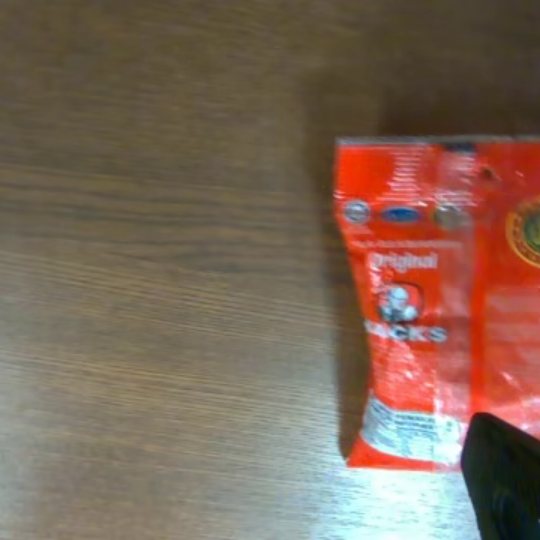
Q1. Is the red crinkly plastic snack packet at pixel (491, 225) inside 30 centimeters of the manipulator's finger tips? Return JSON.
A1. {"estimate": true}

